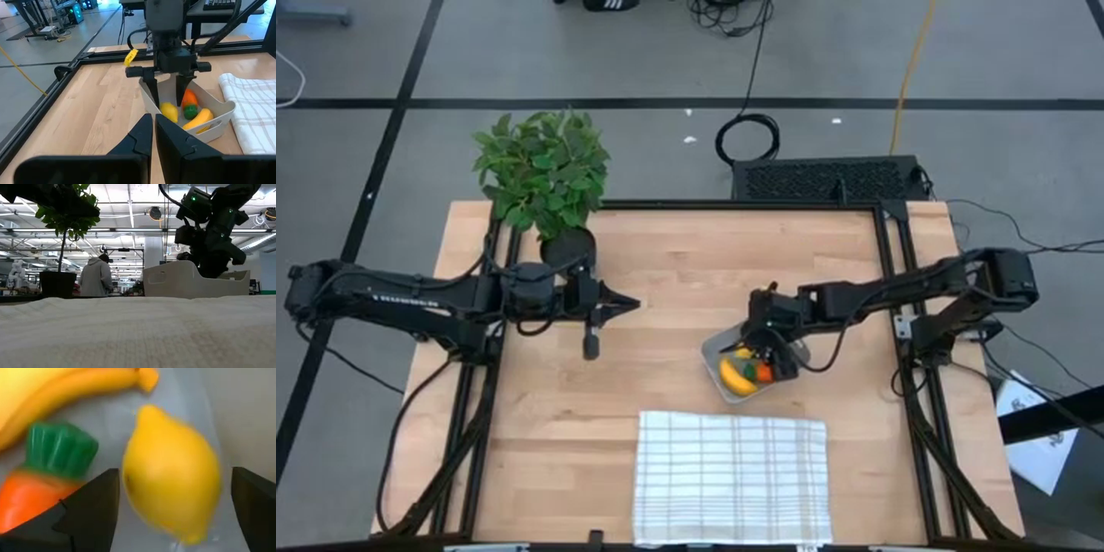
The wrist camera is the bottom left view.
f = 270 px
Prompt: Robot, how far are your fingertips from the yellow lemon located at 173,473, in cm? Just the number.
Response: 0.8

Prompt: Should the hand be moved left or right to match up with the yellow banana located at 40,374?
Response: left

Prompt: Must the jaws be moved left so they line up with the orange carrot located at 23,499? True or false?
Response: True

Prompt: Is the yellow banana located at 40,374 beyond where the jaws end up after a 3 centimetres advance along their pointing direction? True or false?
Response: False

